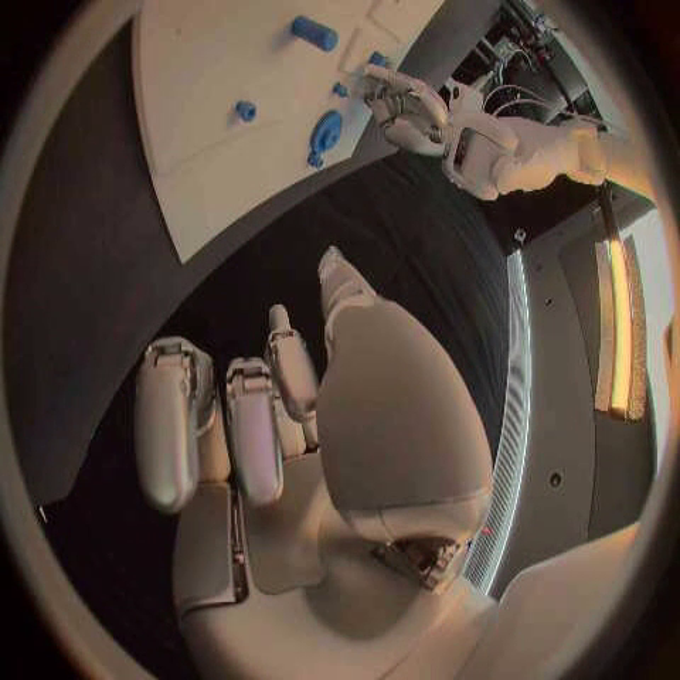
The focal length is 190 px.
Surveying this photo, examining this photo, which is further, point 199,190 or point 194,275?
point 194,275

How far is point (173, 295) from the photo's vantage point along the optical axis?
20.7 centimetres

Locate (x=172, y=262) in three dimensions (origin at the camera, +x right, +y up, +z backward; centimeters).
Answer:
(-19.4, 7.3, -17.2)

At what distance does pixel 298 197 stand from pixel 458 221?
160.2 cm

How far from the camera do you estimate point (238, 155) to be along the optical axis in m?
0.151

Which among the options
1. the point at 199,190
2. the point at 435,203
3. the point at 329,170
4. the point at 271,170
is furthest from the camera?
the point at 435,203

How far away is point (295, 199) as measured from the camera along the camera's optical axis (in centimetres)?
33.1

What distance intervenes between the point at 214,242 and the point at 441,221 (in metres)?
1.459

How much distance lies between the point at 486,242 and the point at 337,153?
81.31 inches

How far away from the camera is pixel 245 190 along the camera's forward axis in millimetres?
201

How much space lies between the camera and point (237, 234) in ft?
0.856

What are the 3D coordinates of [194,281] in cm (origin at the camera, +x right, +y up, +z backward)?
(-20.8, 6.9, -23.5)

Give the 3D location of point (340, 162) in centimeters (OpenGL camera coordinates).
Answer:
(1.4, 31.7, -35.6)

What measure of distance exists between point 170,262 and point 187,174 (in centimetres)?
9.3

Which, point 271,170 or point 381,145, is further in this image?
point 381,145

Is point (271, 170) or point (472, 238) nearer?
point (271, 170)

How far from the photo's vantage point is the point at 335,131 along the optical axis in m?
0.221

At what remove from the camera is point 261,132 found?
15.1 centimetres

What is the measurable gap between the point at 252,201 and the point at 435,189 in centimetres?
164.8

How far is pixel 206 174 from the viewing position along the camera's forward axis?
0.135m

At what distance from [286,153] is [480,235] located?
6.904ft

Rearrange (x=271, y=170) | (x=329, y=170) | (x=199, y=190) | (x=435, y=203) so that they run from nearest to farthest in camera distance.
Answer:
(x=199, y=190), (x=271, y=170), (x=329, y=170), (x=435, y=203)

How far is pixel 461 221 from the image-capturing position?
1.337 meters
